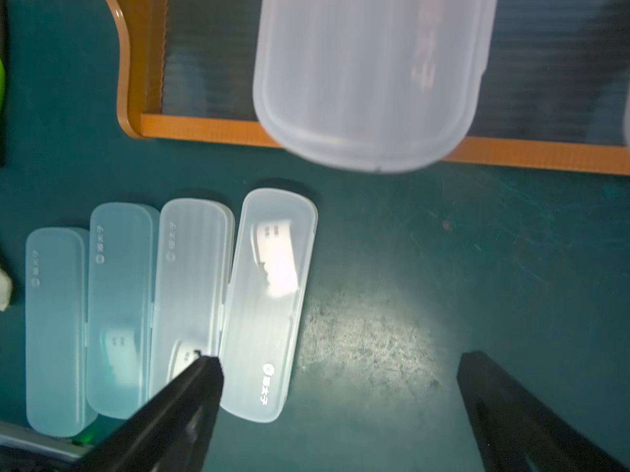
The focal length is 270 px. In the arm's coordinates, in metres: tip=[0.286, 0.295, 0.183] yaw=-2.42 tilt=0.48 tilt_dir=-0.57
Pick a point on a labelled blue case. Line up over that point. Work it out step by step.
Labelled blue case: at (58, 410)
Where the gripper would land: (363, 285)
Offset right in the image: about -0.341 m
Offset up in the image: about -0.142 m
Image right, in the arm's axes = (cos(yaw), sin(yaw)) = (cos(-2.42), sin(-2.42)) = (-0.751, -0.661)
Image up, in the arm's axes = (-sin(yaw), cos(yaw)) = (0.661, -0.751)
Move = offset right * image right + offset up * image up = -0.341 * (-0.751, -0.661) + (-0.142) * (0.661, -0.751) = (0.162, 0.332) m
Goal = tip + move = (0.286, 0.295) + (0.162, 0.332) = (0.448, 0.627) m
Distance to move = sqrt(0.162^2 + 0.332^2) = 0.369 m
Already lined up (within 0.02 m)? 0.369 >= 0.02, so no
